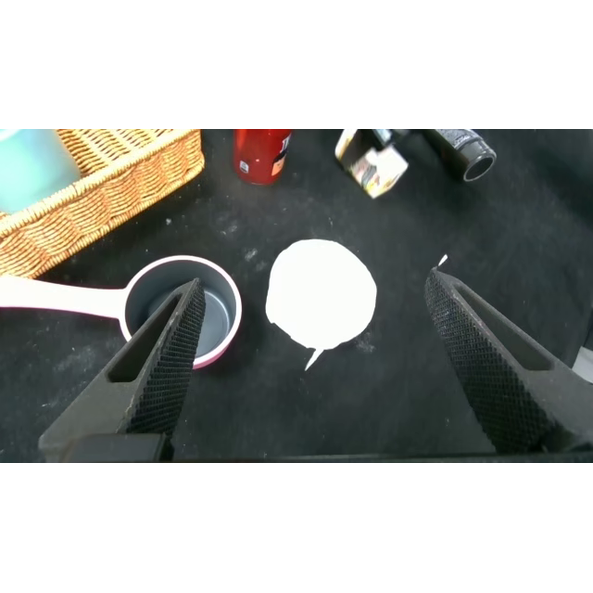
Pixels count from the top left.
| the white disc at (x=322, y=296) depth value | 28 centimeters |
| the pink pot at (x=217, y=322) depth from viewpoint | 28 centimeters |
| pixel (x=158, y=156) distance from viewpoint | 26 centimeters |
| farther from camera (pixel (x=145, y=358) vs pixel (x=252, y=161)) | pixel (x=252, y=161) |
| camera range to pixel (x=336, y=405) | 27 centimeters |
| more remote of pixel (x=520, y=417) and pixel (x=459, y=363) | pixel (x=459, y=363) |
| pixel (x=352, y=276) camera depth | 29 centimeters |
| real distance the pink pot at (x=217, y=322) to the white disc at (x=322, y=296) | 10 centimeters |
